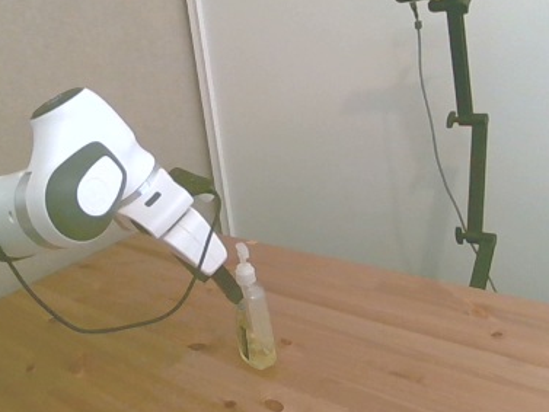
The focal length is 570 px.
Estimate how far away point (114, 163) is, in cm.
61.9
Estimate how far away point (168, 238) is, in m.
0.65
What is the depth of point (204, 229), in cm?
66.2
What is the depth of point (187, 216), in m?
0.66
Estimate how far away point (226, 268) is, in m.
0.73
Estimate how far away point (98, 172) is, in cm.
59.6
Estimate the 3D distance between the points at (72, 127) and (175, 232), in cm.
16.3
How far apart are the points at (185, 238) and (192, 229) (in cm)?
1.3
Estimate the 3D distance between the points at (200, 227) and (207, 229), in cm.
0.9
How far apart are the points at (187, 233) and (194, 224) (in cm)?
1.3
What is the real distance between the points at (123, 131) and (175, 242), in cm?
14.1
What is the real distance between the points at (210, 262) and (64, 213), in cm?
18.5
